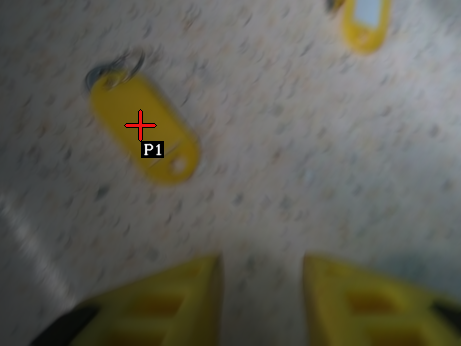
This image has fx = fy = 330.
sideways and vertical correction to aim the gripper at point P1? Move 4.4 cm left and 2.7 cm up.
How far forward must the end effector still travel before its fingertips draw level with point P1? Roughly 4.2 cm ahead of the tips.
